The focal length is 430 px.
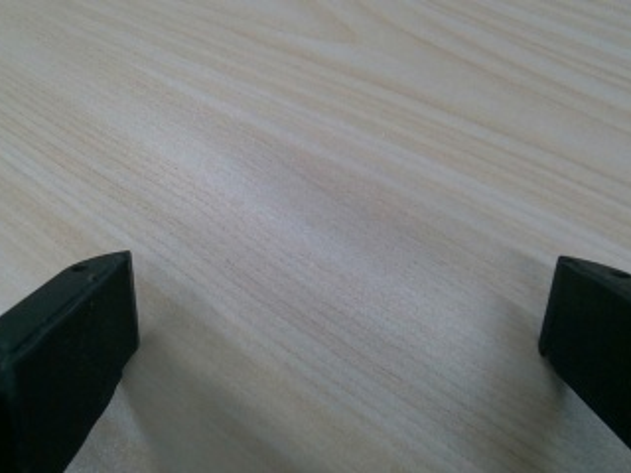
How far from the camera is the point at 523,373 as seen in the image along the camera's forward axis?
0.322ft

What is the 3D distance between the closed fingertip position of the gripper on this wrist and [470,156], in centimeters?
5.3

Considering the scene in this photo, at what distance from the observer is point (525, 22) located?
15.3cm

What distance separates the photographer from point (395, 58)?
0.467 feet

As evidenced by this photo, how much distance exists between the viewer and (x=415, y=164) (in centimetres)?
12.3

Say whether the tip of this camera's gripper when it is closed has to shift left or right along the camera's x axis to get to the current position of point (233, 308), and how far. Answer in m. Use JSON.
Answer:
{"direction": "left", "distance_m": 0.023}

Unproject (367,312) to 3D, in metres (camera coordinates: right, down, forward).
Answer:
(0.012, 0.018, 0.103)

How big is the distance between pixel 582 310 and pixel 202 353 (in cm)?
7.7

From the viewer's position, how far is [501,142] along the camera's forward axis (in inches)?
5.04

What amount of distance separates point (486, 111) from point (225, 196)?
83 millimetres

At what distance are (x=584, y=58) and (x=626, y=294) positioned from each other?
0.11m

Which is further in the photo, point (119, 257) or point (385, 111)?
point (385, 111)

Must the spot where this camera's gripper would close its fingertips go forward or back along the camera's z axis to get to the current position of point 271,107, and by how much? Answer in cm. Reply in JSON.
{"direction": "forward", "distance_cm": 1.8}

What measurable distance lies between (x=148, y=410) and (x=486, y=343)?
7.7 cm

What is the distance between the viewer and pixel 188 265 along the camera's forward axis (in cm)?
10.6

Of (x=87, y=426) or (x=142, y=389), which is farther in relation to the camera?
(x=142, y=389)

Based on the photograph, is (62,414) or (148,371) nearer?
(62,414)

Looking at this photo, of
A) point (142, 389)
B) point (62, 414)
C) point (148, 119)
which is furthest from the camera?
point (148, 119)

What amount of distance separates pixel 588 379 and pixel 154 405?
85mm

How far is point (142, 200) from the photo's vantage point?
114 millimetres

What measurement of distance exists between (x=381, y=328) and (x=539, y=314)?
3.8 centimetres

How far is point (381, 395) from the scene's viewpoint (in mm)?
95

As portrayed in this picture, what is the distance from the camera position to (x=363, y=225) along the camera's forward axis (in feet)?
0.37

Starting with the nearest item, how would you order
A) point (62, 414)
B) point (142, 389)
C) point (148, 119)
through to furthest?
point (62, 414)
point (142, 389)
point (148, 119)

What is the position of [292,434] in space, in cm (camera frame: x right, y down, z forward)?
(-0.5, 4.2, 9.0)

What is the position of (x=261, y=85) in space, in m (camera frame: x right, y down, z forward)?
(-0.017, -0.048, 0.135)

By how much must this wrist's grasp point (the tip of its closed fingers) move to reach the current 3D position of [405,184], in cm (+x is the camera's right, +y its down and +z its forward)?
(2.1, -2.3, 0.7)
